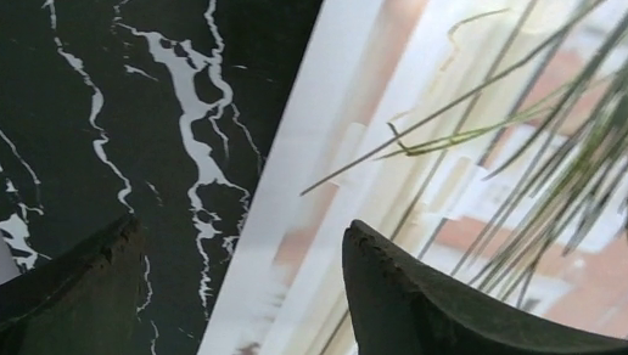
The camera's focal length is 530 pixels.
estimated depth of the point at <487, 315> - 8.4 cm.
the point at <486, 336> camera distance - 7.1 cm.
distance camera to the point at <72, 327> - 8.6 cm.
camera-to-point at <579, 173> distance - 19.2 cm.
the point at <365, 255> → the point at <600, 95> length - 10.4 cm.
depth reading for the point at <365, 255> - 12.1 cm.
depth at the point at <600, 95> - 17.5 cm.
